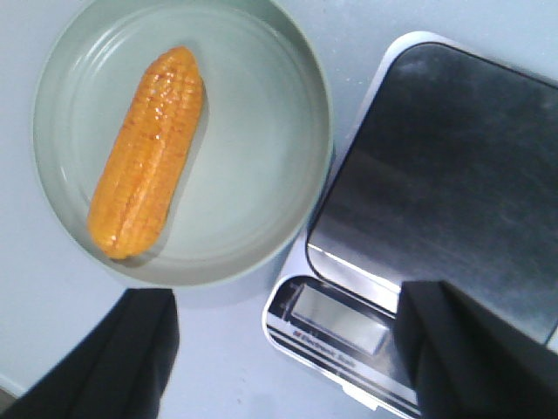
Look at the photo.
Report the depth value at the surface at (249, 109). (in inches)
approximately 10.8 in
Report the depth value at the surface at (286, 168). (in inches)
approximately 10.7 in
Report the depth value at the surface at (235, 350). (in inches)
approximately 11.5 in
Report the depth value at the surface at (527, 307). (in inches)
approximately 8.8 in
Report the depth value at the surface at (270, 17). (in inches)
approximately 10.1 in
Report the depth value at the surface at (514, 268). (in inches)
approximately 8.8 in
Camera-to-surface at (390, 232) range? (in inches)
approximately 9.2 in
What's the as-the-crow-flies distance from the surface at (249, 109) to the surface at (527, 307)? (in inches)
approximately 7.6 in
